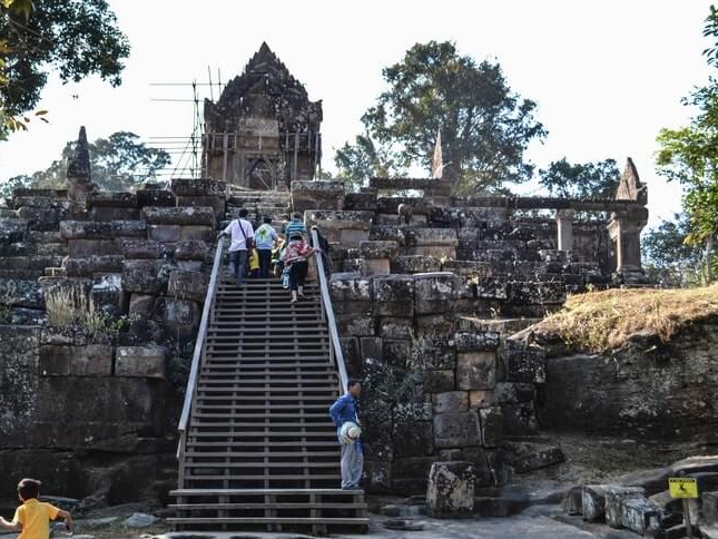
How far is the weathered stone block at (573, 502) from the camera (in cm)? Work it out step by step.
Endpoints: (574, 486), (574, 515)
Real span ≈ 28.2 cm
Span in the image = 515 - 486 = 29 px
Focal length ≈ 990 px
Distance from the camera = focal length · real span / span in the image = 990 · 28.2 / 29 = 962.7 cm
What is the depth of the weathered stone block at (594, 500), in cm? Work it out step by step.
Endpoints: (593, 484), (593, 521)
Real span ≈ 33.9 cm
Span in the image = 521 - 484 = 37 px
Distance from the camera = focal length · real span / span in the image = 990 · 33.9 / 37 = 907.1 cm
